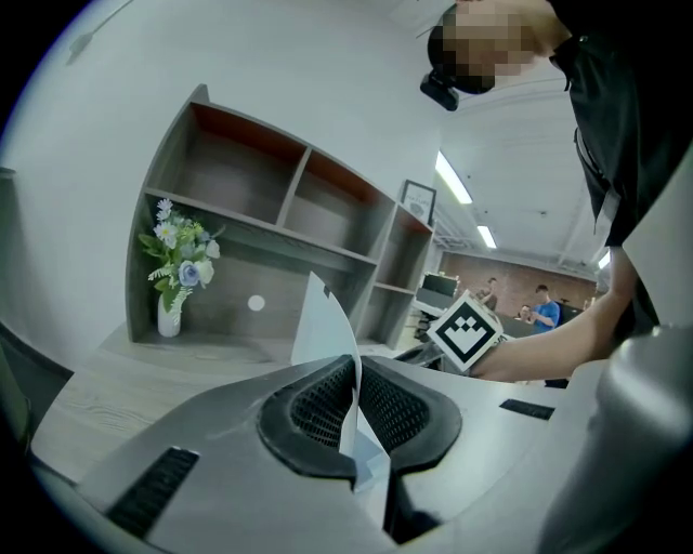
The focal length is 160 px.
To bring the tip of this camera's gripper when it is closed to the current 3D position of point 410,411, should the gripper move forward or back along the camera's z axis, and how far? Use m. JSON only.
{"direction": "back", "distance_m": 0.051}

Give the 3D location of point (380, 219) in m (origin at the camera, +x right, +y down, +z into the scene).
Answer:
(0.106, -0.199, 0.544)

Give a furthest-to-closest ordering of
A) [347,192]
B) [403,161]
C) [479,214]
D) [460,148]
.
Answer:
[479,214], [460,148], [403,161], [347,192]

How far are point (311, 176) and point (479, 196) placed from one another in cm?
326.1

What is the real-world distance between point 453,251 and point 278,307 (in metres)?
5.709

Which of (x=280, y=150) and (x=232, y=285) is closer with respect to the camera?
(x=280, y=150)

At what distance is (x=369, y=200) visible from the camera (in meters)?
0.549

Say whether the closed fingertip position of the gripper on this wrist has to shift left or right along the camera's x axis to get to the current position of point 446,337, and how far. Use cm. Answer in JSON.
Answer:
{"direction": "right", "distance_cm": 10.3}

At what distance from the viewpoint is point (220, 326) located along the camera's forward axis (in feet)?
1.342

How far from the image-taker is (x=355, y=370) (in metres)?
0.099

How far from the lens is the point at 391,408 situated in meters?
0.070

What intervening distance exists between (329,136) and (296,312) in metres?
0.616

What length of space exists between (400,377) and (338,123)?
2.327 ft

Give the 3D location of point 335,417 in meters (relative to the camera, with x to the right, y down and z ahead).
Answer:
(-0.009, 0.086, 0.082)

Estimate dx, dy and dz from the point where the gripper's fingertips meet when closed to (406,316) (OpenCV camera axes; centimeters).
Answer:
(23.8, 12.2, 57.1)

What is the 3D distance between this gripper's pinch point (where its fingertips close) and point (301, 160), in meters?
0.409

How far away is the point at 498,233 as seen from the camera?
3111 millimetres

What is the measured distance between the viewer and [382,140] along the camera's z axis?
56.3cm

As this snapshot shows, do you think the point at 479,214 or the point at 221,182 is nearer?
the point at 221,182

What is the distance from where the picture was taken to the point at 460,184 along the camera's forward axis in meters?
1.717

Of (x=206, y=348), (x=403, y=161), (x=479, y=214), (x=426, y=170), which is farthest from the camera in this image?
(x=479, y=214)

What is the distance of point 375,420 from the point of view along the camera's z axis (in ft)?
0.260

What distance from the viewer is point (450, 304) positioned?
234.2 centimetres

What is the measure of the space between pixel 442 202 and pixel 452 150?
57.48 inches

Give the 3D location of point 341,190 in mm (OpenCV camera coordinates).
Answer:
(-29, -296, 528)

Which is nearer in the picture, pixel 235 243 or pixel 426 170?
pixel 235 243

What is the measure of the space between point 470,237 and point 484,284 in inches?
56.45
